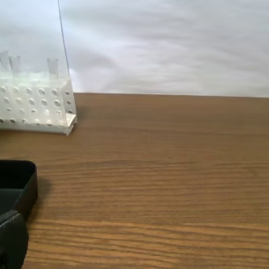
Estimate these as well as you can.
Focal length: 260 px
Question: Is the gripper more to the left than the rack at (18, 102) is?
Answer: No

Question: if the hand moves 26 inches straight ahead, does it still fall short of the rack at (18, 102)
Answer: No

